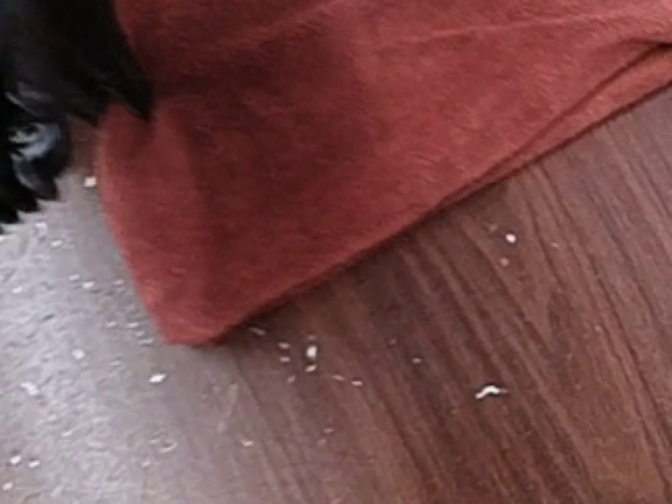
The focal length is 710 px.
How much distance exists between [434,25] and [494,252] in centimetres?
8.0

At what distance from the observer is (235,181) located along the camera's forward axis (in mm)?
222

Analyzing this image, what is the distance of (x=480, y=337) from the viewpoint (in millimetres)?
214

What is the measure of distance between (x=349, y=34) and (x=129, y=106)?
0.260 feet

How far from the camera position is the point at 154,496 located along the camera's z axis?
0.675 ft

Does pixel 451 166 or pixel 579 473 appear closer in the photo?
pixel 579 473

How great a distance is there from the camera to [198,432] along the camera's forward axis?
211mm

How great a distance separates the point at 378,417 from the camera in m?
0.21

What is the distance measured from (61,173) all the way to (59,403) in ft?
0.38

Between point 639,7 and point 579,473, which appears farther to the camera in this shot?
point 639,7

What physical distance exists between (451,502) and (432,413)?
0.091ft

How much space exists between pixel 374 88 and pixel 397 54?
1.5 centimetres

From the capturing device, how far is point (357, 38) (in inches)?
9.29

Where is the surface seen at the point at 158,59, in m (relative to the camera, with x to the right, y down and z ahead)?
(-0.062, -0.069, 0.239)

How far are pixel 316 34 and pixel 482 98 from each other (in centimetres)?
6.1

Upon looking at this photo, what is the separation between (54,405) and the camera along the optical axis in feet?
0.71

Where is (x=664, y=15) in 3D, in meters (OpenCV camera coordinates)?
(0.116, -0.083, 0.220)

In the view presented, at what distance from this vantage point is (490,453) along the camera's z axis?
0.669 ft

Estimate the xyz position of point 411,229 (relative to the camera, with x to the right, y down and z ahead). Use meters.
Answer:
(0.024, -0.007, 0.224)

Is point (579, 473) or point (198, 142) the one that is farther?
point (198, 142)

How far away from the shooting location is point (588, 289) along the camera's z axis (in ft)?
0.71
